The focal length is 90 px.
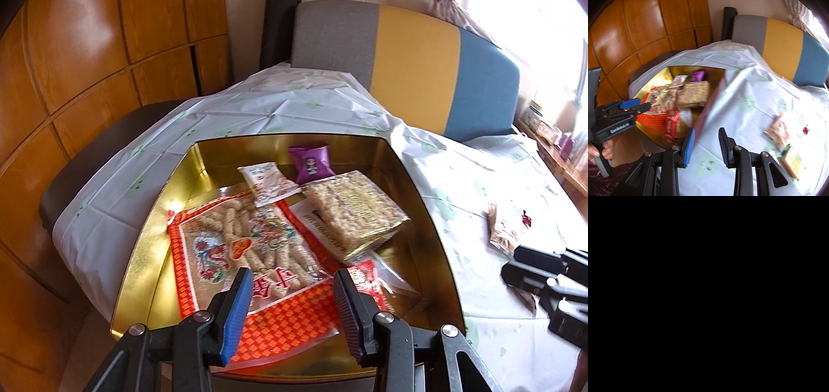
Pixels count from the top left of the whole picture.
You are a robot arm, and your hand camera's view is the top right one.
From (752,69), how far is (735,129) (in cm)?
28.1

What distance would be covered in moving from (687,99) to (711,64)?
27.4 centimetres

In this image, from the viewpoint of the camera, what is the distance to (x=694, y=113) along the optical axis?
232mm

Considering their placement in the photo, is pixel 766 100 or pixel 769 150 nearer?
pixel 769 150

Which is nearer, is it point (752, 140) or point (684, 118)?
point (752, 140)

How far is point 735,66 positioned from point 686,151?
1.335 ft

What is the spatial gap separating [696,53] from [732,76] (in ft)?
1.259

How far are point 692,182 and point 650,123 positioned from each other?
0.178m

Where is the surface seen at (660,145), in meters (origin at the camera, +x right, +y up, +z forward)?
(-0.086, -0.074, 0.147)

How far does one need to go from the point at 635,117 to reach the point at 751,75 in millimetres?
383

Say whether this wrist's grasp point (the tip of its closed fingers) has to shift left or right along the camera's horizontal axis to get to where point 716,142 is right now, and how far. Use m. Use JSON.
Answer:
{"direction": "right", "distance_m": 0.020}

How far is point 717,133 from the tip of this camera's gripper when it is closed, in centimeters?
8.2

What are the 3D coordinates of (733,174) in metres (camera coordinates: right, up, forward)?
(0.055, -0.136, 0.140)

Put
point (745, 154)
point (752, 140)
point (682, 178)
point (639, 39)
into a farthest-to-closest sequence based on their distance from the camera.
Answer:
point (639, 39) → point (752, 140) → point (682, 178) → point (745, 154)

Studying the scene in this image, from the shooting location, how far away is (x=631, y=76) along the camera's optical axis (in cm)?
58.7

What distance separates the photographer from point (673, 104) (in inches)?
10.09

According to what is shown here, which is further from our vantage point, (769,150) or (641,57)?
(641,57)

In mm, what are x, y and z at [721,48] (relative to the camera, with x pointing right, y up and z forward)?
(113, 424, 596)

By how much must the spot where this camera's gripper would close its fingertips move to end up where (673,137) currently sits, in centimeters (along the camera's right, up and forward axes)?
(-7.4, -3.3, 5.5)

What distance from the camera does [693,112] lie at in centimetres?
23.3

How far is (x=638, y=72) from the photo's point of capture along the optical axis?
597 millimetres

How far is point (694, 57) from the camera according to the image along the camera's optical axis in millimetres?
511

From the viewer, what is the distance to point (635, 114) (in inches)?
4.91

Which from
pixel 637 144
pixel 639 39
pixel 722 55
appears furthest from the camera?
pixel 639 39

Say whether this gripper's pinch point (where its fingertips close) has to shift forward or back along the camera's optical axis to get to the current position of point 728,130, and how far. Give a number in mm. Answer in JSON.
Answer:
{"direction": "forward", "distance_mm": 74}

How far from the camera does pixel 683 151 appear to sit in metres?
0.073

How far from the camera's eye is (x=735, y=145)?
8.0 centimetres
